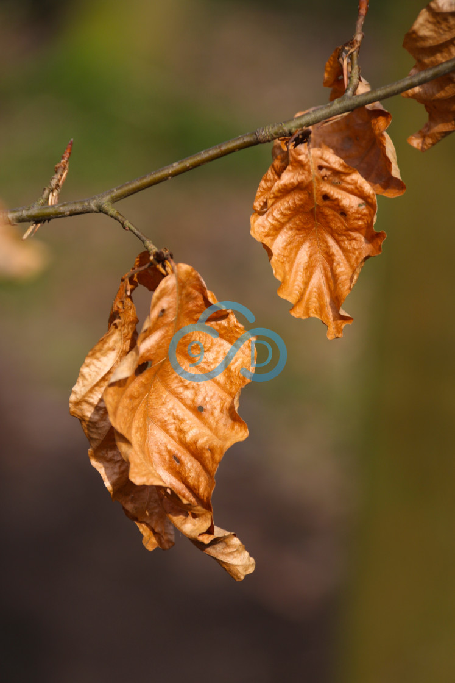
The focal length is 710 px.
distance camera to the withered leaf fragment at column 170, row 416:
18 cm.
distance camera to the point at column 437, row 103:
19 cm.
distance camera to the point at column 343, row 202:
19 cm.
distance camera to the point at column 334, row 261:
19 cm.
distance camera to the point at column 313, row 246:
20 cm.
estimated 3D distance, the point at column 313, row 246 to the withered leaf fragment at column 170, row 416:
6 cm.
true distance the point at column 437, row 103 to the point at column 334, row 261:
5 cm.
